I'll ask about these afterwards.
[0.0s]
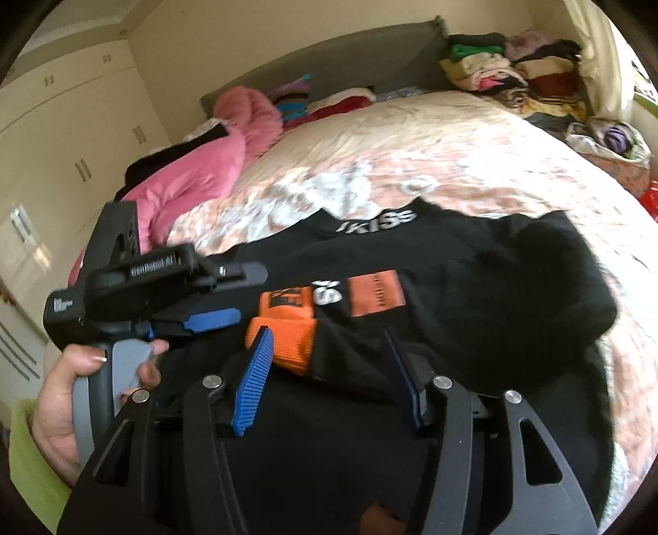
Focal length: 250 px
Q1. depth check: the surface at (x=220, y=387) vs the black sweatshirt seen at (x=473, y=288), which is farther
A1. black sweatshirt seen at (x=473, y=288)

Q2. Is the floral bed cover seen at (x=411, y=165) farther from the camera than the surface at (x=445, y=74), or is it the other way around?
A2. surface at (x=445, y=74)

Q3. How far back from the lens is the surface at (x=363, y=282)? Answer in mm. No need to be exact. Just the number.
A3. 220

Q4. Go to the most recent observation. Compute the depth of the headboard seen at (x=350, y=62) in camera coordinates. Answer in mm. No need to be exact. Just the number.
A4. 1341

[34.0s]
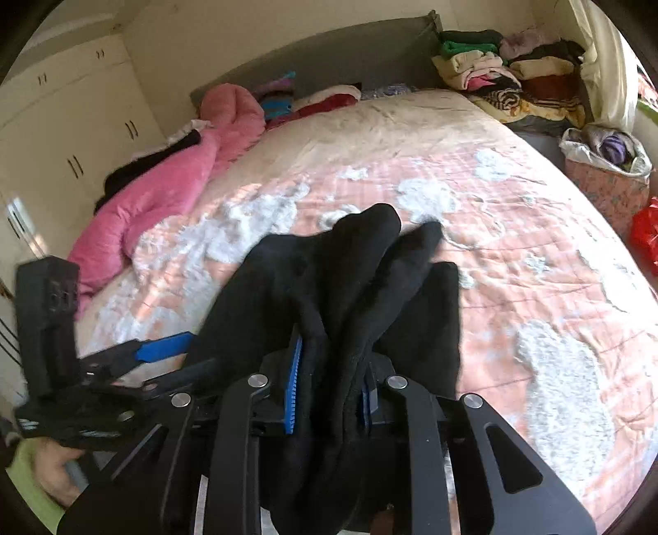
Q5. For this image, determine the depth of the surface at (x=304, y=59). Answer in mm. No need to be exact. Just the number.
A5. 1322

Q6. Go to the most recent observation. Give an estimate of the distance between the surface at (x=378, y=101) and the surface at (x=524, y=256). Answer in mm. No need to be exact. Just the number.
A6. 1290

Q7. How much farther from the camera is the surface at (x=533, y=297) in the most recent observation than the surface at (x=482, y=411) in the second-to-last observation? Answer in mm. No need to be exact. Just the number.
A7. 105

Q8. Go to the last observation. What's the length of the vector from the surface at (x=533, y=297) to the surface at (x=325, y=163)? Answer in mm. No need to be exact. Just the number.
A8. 522

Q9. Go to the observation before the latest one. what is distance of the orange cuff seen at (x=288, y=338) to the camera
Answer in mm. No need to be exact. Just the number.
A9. 185

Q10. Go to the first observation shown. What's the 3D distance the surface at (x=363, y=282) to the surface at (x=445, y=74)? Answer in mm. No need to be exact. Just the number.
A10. 1887

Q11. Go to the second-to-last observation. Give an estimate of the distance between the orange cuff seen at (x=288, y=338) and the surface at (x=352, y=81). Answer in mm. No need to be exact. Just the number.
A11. 1872

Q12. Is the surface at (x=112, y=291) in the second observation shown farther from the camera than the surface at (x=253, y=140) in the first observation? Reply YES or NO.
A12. NO

